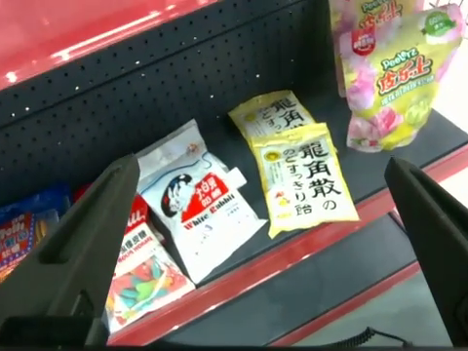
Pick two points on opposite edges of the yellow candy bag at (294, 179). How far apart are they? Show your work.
Real span: about 12.5 cm
Edge pixels: (262, 187), (340, 170)
Span in pixels = sqrt((340 - 262)^2 + (187 - 170)^2) = 80 px
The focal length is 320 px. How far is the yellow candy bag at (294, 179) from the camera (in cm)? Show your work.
Depth = focal length * real span / span in pixels = 320 * 12.5 / 80 = 50.0 cm
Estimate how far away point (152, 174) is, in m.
0.526
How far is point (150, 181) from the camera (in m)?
0.518
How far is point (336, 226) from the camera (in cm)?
49.2
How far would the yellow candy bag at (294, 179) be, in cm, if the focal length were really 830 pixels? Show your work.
Depth = focal length * real span / span in pixels = 830 * 12.5 / 80 = 129.7 cm
